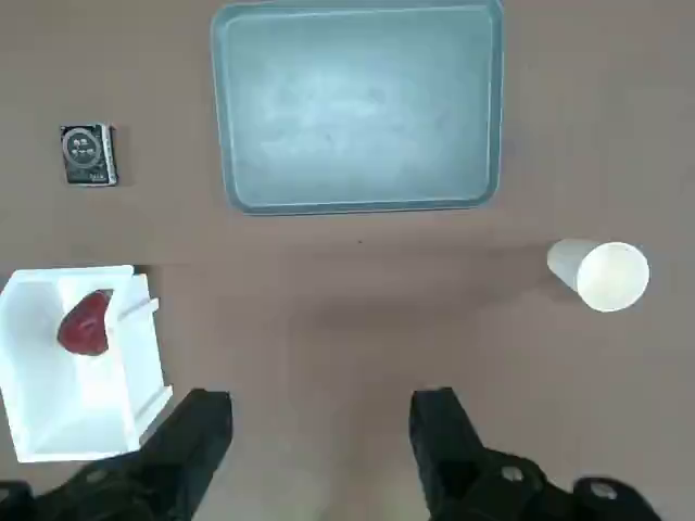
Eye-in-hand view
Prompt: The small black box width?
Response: 6.1 centimeters

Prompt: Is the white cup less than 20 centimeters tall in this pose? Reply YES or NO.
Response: YES

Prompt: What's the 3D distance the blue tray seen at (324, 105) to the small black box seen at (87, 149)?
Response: 30.1 centimeters

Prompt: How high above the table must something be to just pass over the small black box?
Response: 2.4 centimeters

